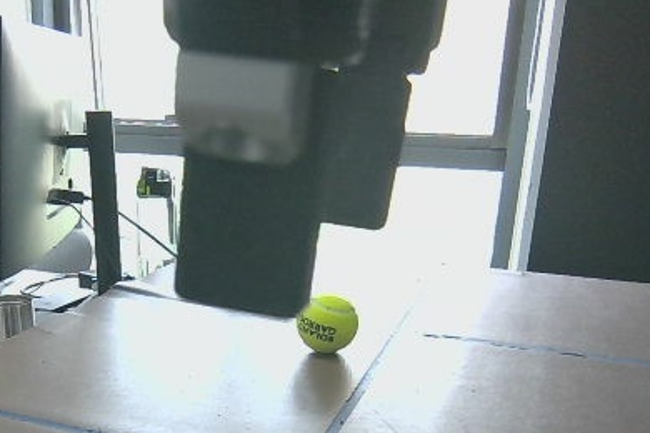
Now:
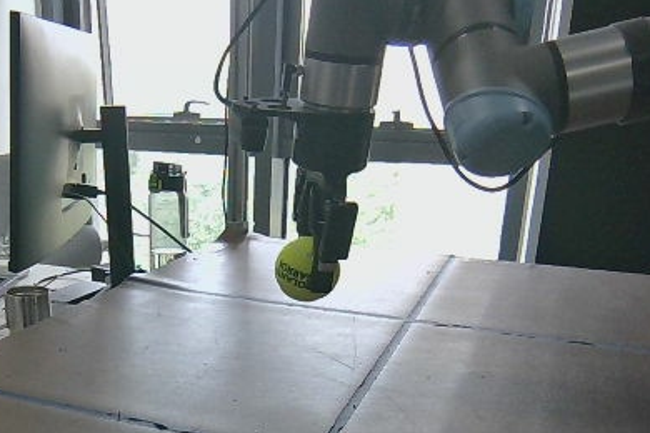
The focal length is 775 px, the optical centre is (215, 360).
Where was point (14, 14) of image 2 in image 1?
out of view
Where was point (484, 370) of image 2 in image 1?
[474, 383]
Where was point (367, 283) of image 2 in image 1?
[355, 292]
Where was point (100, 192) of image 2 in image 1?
[87, 198]
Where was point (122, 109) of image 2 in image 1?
[108, 114]
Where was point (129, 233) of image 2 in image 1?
[115, 240]
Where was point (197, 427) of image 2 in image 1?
out of view
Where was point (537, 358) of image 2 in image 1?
[528, 371]
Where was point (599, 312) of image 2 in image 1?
[590, 322]
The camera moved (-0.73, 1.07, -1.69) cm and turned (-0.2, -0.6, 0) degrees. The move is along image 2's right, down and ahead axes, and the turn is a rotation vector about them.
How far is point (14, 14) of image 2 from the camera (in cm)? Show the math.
Same point in image 1: out of view, so can't triangulate
Depth ~ 93.5 cm
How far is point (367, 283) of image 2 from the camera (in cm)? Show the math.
Same point in image 1: (355, 292)
Lens distortion: small
Without the rotation = (355, 292) rotated by (0.2, 0.6, 0) degrees = (363, 289)
Disparity in y = 289 - 283 = 6 px, too small to triangulate
Depth ~ 112.4 cm
